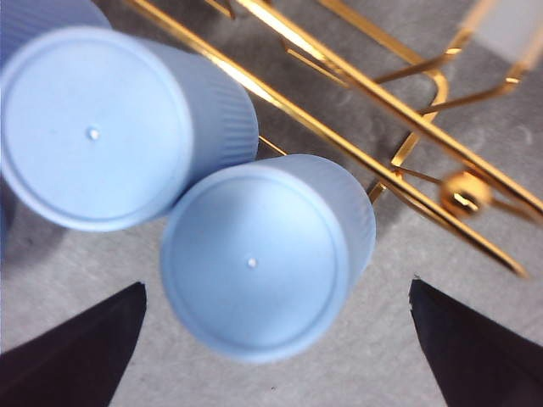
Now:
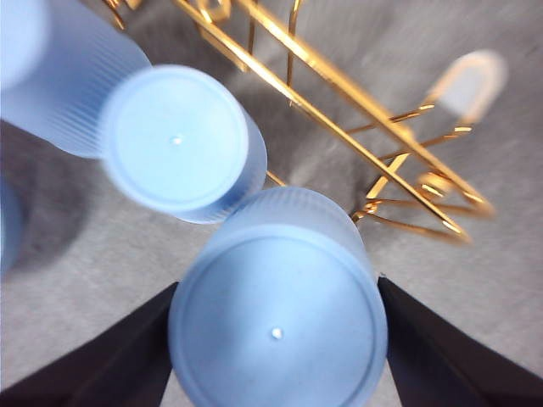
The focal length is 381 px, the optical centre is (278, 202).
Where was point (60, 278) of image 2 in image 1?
[58, 272]
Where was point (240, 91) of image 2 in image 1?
[226, 41]
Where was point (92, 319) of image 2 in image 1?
hidden
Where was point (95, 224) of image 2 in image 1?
hidden
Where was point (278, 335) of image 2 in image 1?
moved
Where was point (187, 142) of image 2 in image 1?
[113, 134]
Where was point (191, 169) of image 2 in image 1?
[124, 170]
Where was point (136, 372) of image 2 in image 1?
on the gripper
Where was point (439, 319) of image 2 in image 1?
on the gripper
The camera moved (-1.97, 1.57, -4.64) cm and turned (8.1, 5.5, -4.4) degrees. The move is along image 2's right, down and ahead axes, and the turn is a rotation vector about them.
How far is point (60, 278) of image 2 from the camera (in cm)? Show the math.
Same point in image 1: (58, 272)
Lens distortion: small
Without the rotation = (58, 272) rotated by (-8.1, -5.5, 4.4) degrees = (-10, 316)
Shift in x = -10 − 60 = -70 px
Pixels from centre = -10 − 278 = -288 px
Depth = (focal length × move right − pixels from centre × move ahead) / shift = (381 × (-1.97) − (-288) × (-4.64)) / (-70) = (-750.57 − 1336.32) / (-70) = -2086.89 / (-70) = 29.8 cm
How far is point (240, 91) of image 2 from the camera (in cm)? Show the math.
Same point in image 1: (226, 41)
Lens distortion: small
Without the rotation = (226, 41) rotated by (-8.1, -5.5, 4.4) degrees = (202, 95)
Shift in x = 202 − 240 = -38 px
Pixels from centre = 202 − 278 = -76 px
Depth = (focal length × move right − pixels from centre × move ahead) / shift = (381 × (-1.97) − (-76) × (-4.64)) / (-38) = (-750.57 − 352.64) / (-38) = -1103.21 / (-38) = 29.0 cm
